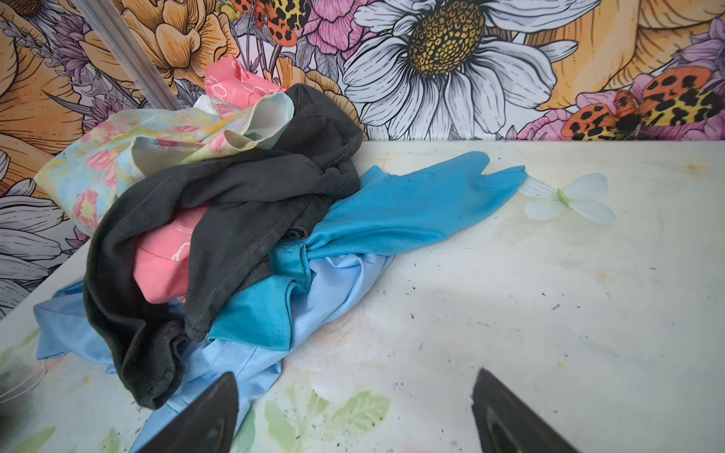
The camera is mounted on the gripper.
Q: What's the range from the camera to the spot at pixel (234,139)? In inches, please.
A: ~9.6 inches.
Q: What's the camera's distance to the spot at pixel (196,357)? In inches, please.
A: ~10.4 inches.
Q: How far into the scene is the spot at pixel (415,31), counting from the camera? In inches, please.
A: ~14.3 inches.
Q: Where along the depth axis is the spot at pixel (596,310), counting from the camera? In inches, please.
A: ~9.1 inches.
